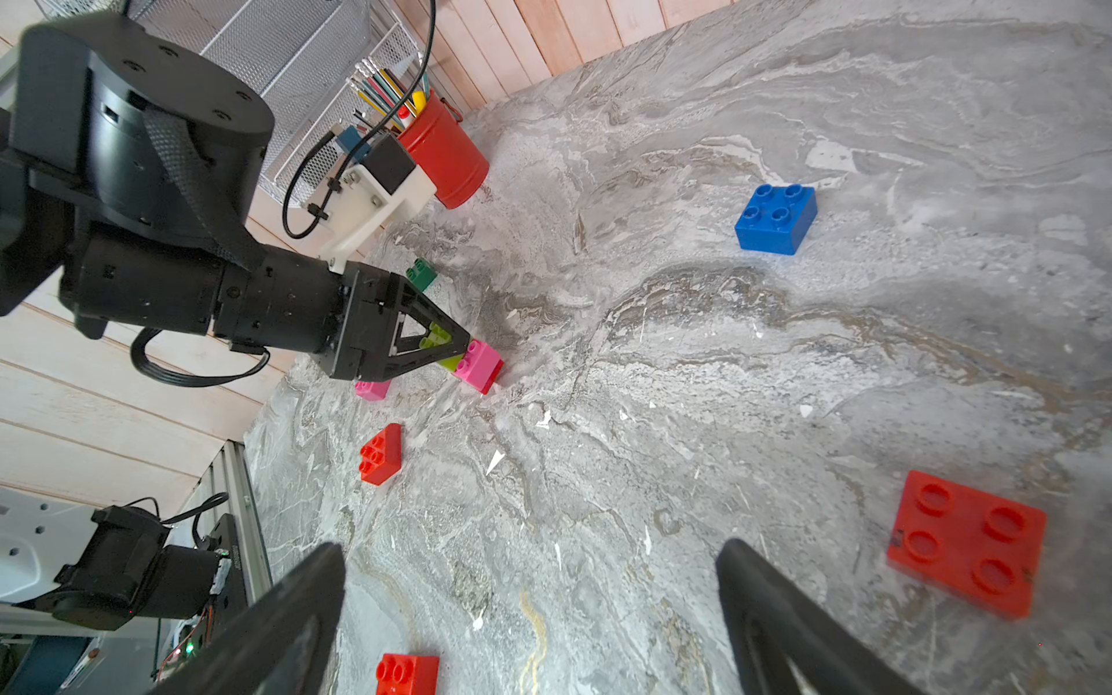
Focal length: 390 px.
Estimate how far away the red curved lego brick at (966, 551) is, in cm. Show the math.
Physical size ≈ 3.3 cm
Endpoints: (953, 592), (985, 492)
Size in the image = sqrt((985 - 953)^2 + (592 - 492)^2) = 105 px
Distance = focal length * physical size / size in the image = 390 * 3.3 / 105 = 12.3 cm
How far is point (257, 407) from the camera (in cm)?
70.1
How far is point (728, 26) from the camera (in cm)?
38.6
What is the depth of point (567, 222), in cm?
39.5
